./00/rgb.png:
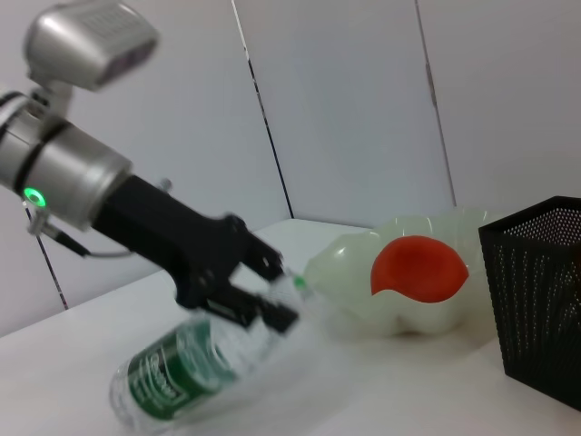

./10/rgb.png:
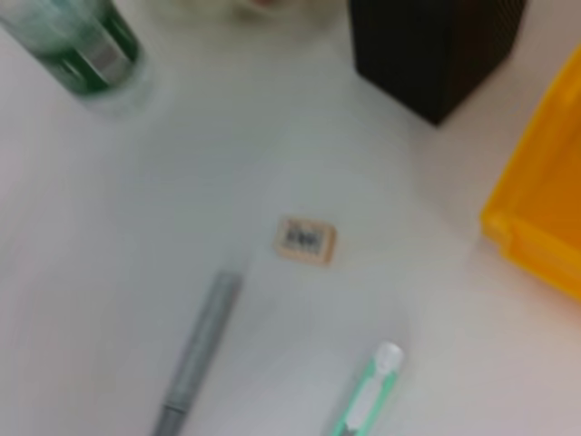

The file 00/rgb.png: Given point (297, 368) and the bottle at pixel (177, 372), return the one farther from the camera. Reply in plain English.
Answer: Point (297, 368) is farther.
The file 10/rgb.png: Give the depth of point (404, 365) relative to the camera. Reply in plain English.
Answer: 11 inches from the camera.
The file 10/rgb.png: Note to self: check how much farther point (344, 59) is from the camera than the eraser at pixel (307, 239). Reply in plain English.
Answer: Depth difference is 2 inches.
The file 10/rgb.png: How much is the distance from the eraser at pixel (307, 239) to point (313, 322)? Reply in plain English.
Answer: Roughly 2 inches.
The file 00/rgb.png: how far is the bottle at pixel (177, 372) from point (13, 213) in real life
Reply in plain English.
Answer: ~21 inches
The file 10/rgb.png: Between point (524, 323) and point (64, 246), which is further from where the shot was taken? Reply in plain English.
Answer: Point (64, 246), I'd say.
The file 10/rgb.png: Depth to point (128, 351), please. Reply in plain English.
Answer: Somewhere near 13 inches.
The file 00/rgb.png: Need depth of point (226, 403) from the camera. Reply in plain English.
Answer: Approximately 17 inches.
